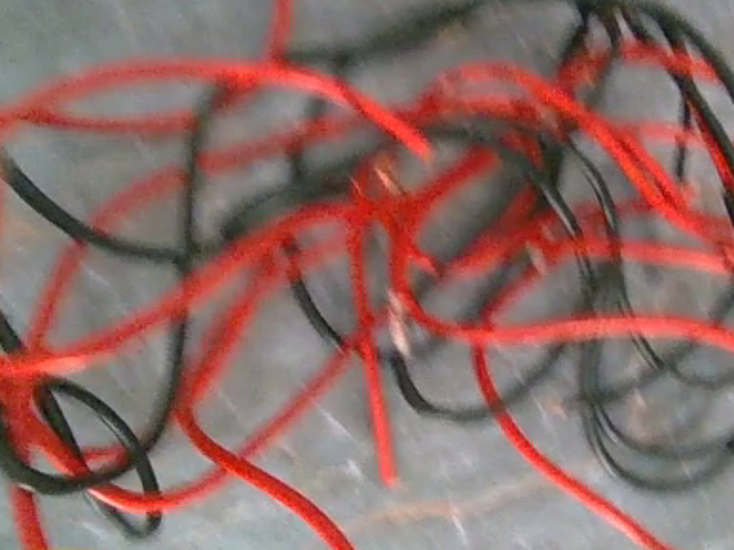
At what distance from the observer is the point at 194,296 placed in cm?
17.6

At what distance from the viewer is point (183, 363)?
0.179 m

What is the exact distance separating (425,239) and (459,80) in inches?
1.65

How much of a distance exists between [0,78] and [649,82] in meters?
0.166

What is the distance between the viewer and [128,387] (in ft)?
0.595

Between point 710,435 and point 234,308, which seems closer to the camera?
point 234,308

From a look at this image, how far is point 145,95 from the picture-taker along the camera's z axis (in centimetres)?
18.6

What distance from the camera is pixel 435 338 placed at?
193 millimetres

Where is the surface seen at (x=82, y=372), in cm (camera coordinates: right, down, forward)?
(-6.6, 2.3, 18.0)

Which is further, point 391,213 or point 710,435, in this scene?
point 710,435

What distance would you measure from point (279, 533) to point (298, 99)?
4.27 inches

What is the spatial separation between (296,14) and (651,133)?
0.101 meters

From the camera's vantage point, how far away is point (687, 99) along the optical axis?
198mm

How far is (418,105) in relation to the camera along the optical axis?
0.185 metres

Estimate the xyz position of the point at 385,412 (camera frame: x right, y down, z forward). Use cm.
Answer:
(0.5, 3.5, 19.1)

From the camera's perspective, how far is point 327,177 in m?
0.188
